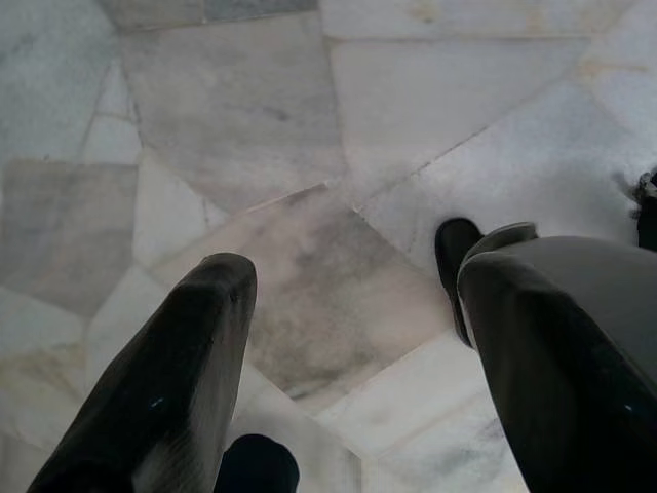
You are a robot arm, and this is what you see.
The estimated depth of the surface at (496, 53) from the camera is 55.5 cm.
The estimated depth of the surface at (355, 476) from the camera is 69.9 cm.
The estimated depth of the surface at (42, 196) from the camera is 69.5 cm.
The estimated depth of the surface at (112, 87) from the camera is 64.2 cm.
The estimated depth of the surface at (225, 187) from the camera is 63.9 cm.
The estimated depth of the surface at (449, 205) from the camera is 59.7 cm.
